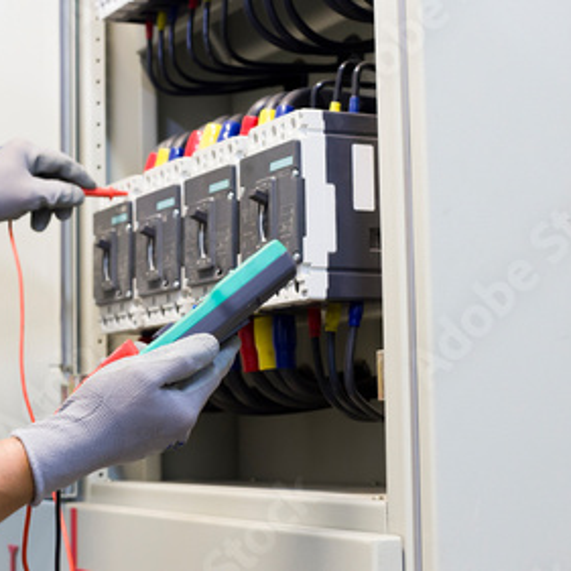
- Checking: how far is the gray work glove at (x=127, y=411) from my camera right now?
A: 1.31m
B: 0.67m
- A
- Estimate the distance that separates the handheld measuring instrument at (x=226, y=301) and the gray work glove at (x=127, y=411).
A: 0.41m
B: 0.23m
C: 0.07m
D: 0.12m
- D
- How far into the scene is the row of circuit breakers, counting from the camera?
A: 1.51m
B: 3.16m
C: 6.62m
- A
